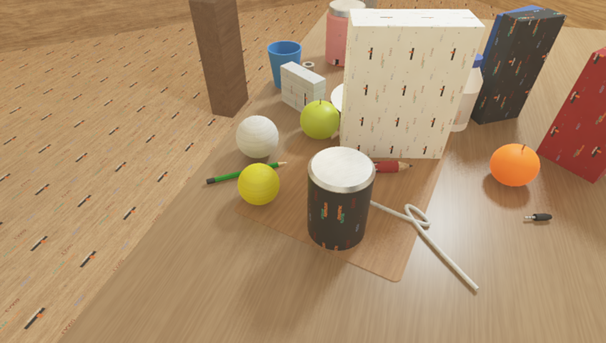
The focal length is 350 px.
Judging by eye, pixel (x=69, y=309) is 1301 millimetres from the camera.
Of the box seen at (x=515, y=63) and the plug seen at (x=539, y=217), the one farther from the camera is the box.
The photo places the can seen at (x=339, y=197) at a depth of 359 millimetres.
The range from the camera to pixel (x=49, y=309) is 1302 millimetres.
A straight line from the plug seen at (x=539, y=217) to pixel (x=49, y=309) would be 1584 millimetres long.
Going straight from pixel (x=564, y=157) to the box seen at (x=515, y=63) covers 164 millimetres.
